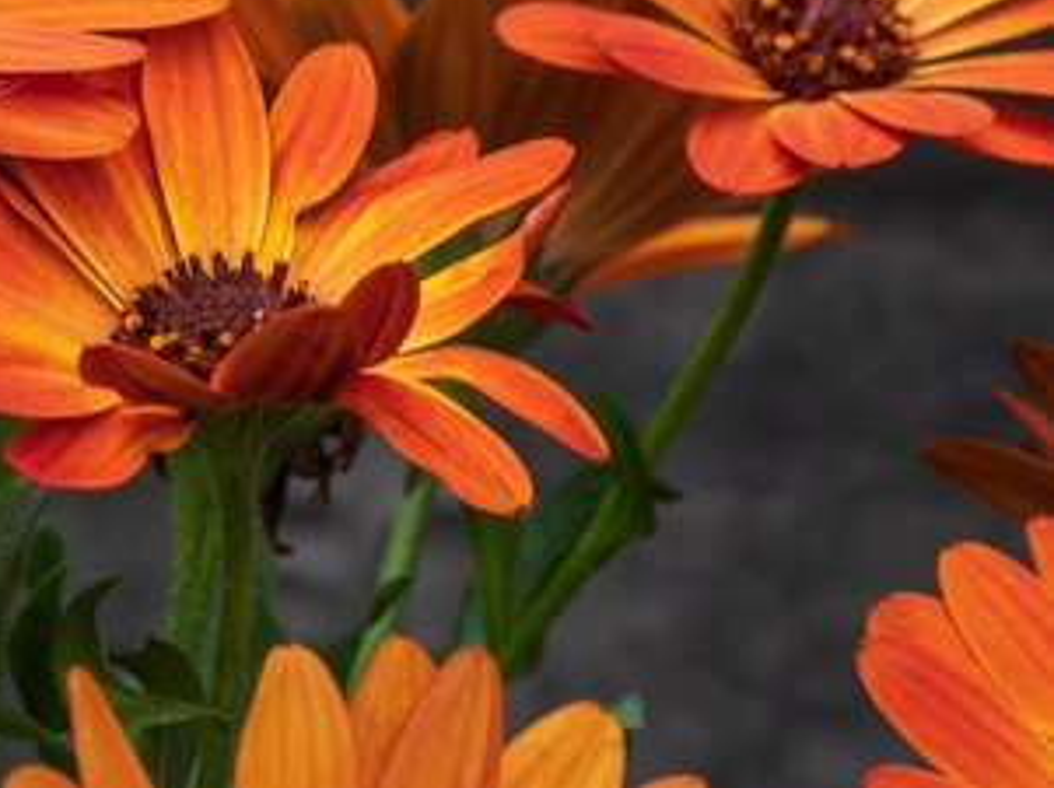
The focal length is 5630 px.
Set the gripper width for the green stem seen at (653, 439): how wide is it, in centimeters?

0.3 centimeters

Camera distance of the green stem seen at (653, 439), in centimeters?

48.5 centimeters

